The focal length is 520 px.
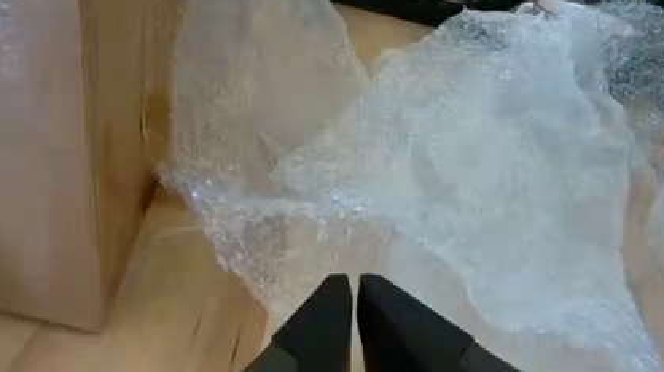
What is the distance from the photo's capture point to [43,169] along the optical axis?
0.524 feet

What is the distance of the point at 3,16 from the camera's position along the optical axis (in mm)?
133

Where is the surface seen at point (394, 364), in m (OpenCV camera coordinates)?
(0.009, 0.027, 0.077)

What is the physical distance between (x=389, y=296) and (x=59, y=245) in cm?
13.6

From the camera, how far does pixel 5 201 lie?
166mm

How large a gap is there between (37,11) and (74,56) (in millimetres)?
14

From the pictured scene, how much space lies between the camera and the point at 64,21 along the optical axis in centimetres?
13.5

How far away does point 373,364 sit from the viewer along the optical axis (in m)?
0.090

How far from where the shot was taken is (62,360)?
18.2 centimetres

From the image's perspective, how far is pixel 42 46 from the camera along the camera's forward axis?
13.8 centimetres

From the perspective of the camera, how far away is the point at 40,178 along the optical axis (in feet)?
0.530

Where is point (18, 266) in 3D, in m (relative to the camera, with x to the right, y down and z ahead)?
(-0.115, 0.029, 0.182)

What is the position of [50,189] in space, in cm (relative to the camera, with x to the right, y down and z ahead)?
(-9.2, 0.1, 16.4)

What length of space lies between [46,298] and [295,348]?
15.9cm

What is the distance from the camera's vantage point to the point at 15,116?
14.9 centimetres
